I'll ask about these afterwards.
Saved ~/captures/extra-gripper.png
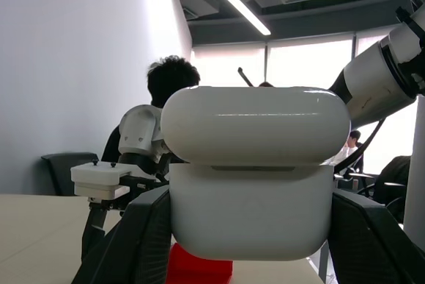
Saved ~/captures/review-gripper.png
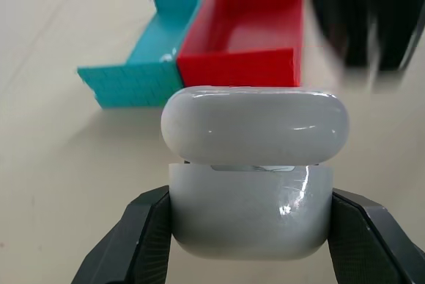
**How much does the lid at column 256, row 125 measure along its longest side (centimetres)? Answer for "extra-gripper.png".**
5.1 centimetres.

